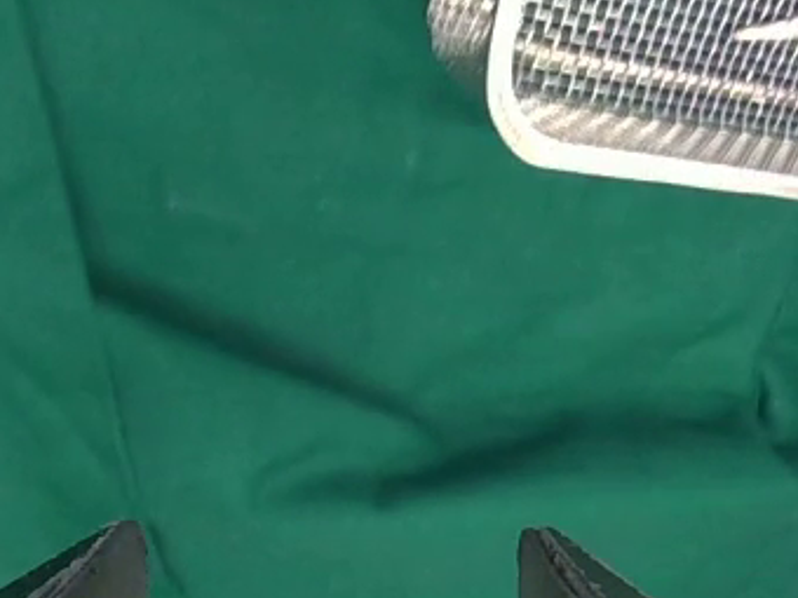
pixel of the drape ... (207, 287)
